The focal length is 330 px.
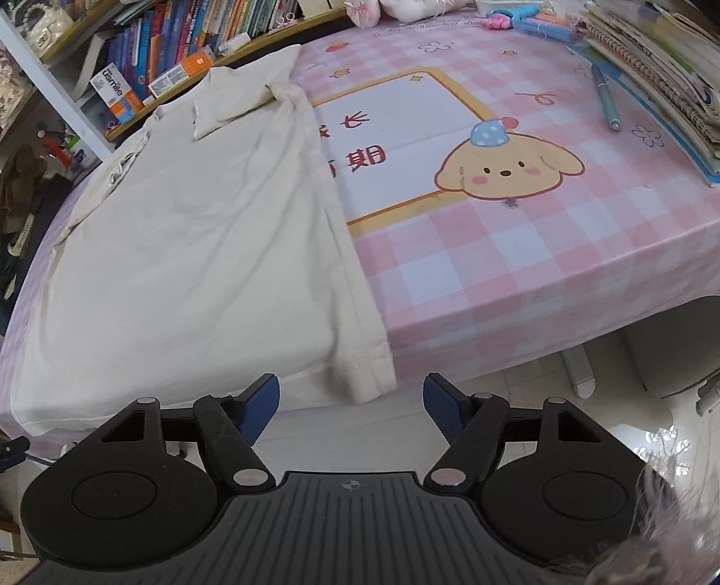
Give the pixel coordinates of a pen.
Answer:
(607, 99)

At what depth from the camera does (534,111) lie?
0.207m

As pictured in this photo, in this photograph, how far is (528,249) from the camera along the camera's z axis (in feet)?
0.509

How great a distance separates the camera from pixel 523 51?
26.6 centimetres

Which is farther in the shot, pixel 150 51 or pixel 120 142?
pixel 120 142

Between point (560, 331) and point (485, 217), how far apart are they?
0.258 ft

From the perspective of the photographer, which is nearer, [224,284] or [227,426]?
[227,426]

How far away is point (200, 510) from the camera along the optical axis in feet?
0.145

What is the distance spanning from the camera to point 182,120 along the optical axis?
45.3 cm

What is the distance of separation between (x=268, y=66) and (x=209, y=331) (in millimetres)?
467

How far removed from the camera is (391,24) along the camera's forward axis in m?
0.415

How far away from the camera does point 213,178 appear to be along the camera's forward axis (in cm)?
28.7

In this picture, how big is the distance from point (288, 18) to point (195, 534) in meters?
0.754

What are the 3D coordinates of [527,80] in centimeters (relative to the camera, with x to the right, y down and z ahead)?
(16.6, -20.5, 23.1)

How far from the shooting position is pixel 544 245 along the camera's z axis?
0.153 m

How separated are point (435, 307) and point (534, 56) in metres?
0.328

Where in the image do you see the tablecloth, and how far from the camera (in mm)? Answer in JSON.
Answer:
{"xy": [517, 251], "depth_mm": 156}

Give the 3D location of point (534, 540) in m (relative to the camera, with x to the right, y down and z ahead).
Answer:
(0.028, 0.037, 0.036)

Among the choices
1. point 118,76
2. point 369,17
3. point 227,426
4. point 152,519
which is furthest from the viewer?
point 118,76
